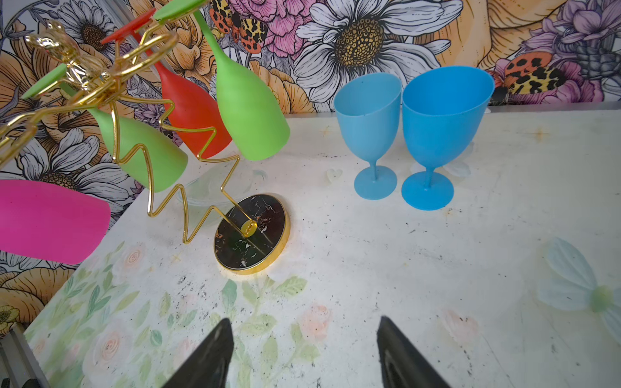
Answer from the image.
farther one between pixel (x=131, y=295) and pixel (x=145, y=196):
Pixel (x=145, y=196)
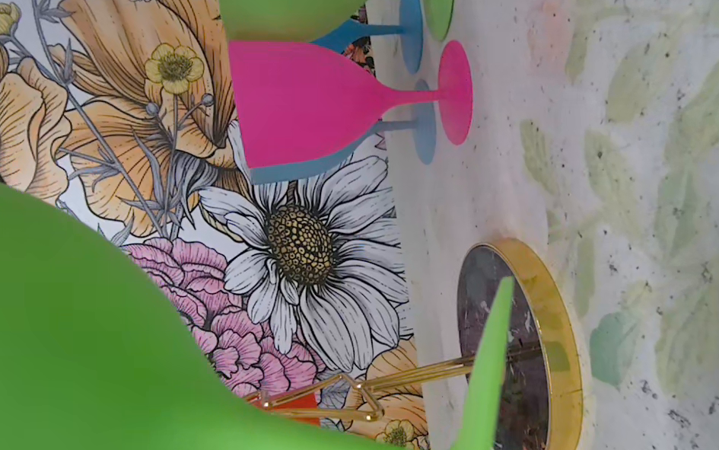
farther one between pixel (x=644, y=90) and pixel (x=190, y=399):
Pixel (x=644, y=90)
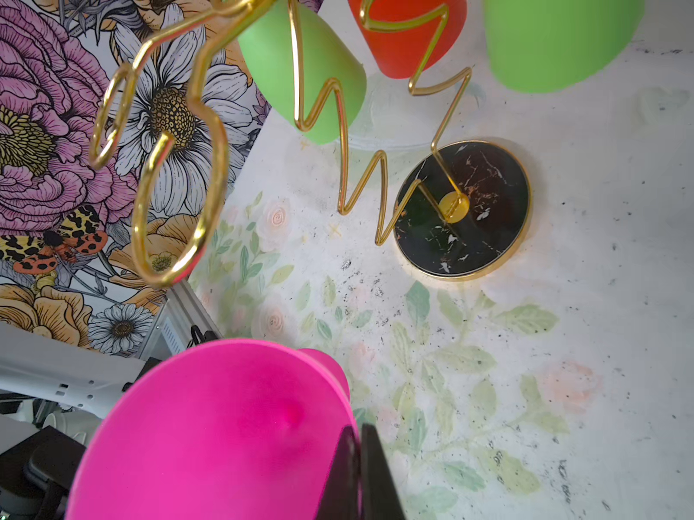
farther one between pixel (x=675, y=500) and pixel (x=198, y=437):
Pixel (x=675, y=500)
